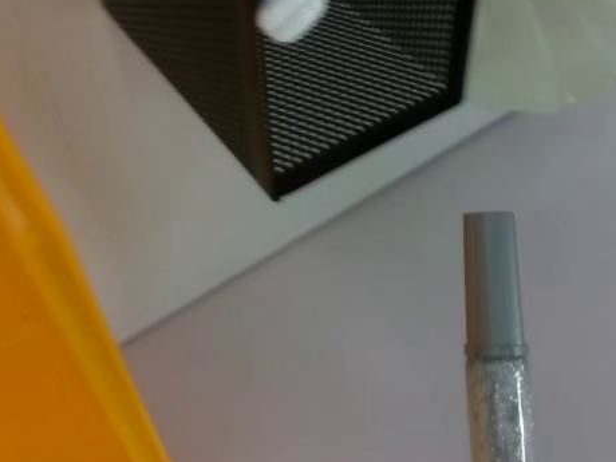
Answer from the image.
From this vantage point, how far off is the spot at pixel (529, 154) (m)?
0.468 meters
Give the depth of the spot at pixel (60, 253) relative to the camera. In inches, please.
6.8 inches
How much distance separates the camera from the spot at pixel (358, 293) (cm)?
41.9 centimeters
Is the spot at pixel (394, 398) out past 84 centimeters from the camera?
no
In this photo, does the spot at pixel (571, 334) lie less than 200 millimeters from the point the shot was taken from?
no
